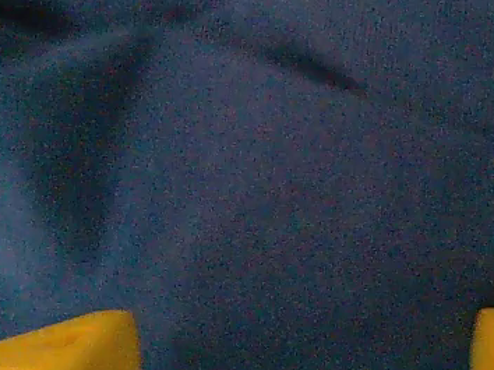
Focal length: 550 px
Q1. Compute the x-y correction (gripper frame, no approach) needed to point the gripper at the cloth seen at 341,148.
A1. Right: 0.6cm / up: 2.8cm.

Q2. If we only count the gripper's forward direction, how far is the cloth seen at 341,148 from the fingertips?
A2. 1.5cm.

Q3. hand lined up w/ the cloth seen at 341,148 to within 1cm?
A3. No.

